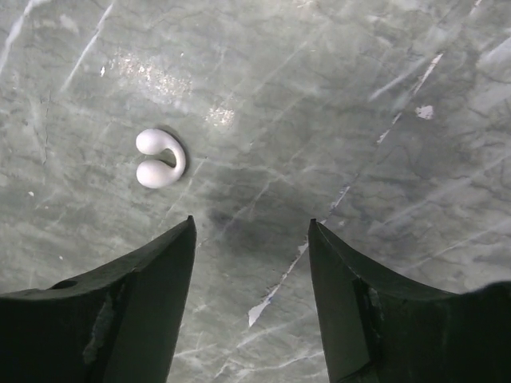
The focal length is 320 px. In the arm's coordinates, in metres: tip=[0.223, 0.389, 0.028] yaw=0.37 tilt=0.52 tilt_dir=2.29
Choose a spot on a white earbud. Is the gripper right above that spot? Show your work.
White earbud: pixel (155, 175)
Where the gripper would land: (255, 216)
Error right in the image ~ -0.045 m
Error up in the image ~ 0.024 m
Image right, in the arm's axes = (cos(yaw), sin(yaw)) = (cos(0.37), sin(0.37)) = (0.932, 0.362)
Image up, in the arm's axes = (-sin(yaw), cos(yaw)) = (-0.362, 0.932)
Move = error right * image right + error up * image up = -0.045 * (0.932, 0.362) + 0.024 * (-0.362, 0.932) = (-0.051, 0.006) m
New position = tip + move = (0.223, 0.389) + (-0.051, 0.006) = (0.172, 0.395) m
Distance to move = sqrt((-0.051)**2 + 0.006**2) = 0.051 m
Lined up (within 0.02 m)? 0.051 >= 0.02, so no
